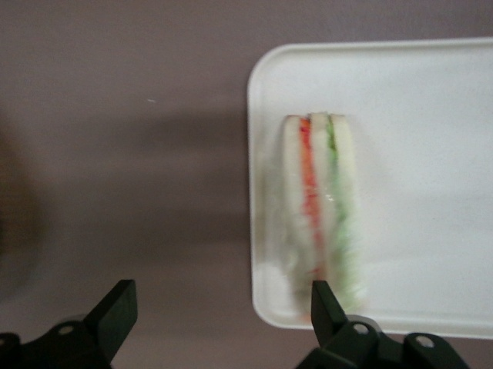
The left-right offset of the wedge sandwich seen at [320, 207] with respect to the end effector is 6 cm right.
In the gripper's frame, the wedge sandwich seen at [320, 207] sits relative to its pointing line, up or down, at 3 cm up.
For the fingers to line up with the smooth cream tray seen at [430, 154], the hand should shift 17 cm right.
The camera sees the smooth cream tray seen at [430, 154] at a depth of 25 cm.
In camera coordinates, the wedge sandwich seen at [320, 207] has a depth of 20 cm.
